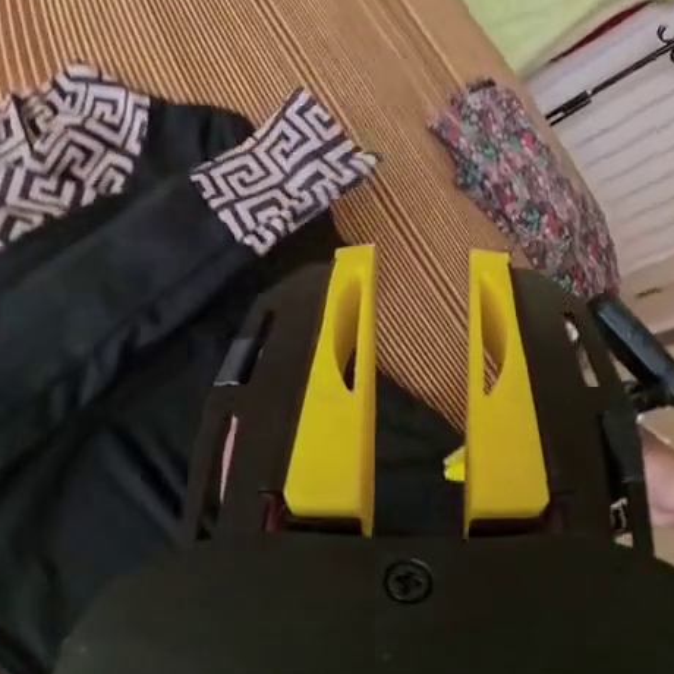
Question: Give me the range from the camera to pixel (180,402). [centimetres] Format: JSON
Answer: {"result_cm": 29.6}

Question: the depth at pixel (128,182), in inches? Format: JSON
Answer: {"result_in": 12.3}

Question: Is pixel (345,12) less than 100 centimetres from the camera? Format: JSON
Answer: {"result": true}

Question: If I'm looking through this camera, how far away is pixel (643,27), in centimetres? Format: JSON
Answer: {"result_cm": 112.8}

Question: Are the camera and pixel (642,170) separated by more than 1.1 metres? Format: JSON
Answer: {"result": true}

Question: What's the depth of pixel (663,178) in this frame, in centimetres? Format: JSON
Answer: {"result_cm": 147.7}

